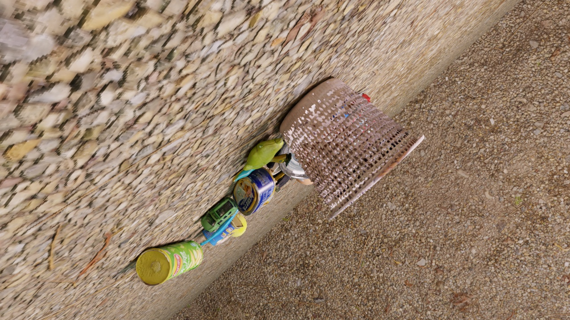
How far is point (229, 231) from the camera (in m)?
1.065
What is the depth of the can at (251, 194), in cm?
90.7
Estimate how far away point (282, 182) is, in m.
1.155
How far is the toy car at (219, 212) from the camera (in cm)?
91.9
